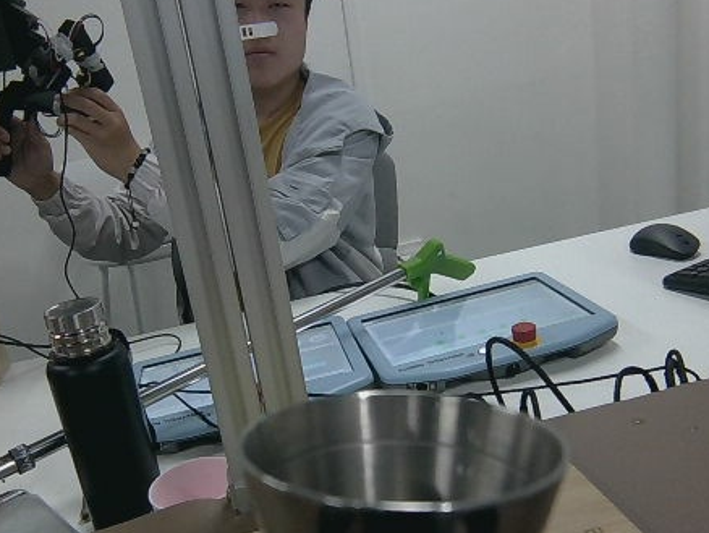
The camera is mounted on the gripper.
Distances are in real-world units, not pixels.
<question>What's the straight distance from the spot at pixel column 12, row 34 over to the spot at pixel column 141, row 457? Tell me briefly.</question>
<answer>Around 0.616 m.</answer>
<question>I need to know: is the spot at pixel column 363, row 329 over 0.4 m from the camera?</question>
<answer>Yes</answer>
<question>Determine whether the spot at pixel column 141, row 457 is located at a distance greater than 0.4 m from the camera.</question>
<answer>Yes</answer>
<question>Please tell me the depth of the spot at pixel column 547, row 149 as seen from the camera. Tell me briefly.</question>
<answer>About 2.646 m from the camera.</answer>
